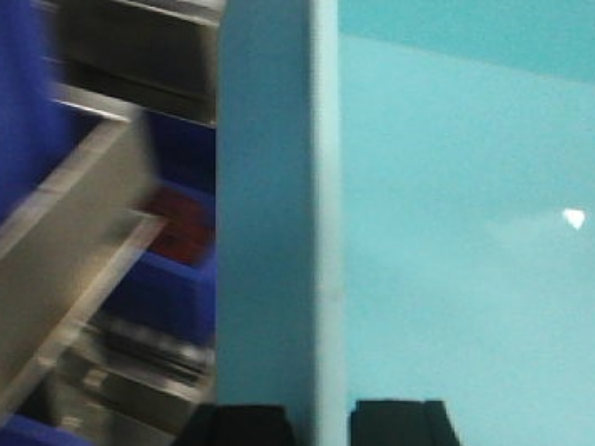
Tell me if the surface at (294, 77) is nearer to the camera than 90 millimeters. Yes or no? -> No
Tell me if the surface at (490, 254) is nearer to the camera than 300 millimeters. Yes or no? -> Yes
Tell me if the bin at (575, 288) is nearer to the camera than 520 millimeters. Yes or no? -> Yes
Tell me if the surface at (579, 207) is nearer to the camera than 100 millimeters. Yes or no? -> No
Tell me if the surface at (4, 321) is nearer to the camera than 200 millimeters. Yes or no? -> No
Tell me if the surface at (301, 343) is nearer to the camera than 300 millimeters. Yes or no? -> Yes
